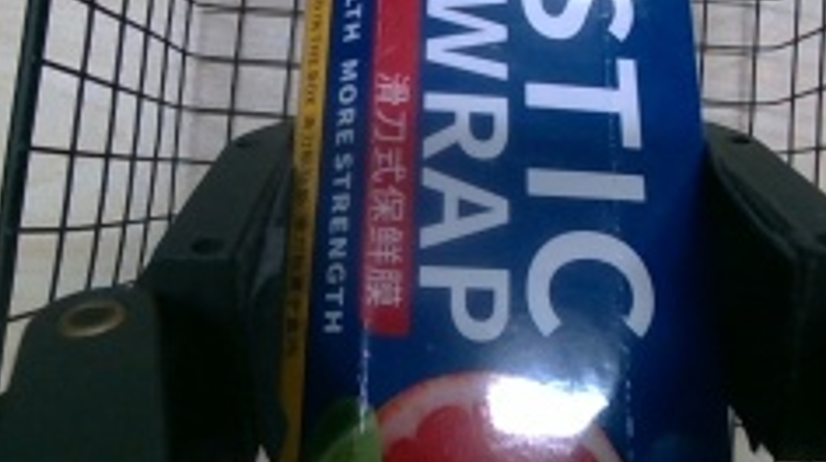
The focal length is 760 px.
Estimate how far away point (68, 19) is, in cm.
19.1
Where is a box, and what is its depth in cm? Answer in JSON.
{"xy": [509, 414], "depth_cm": 7.7}
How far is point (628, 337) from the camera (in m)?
0.082
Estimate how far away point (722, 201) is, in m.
0.085
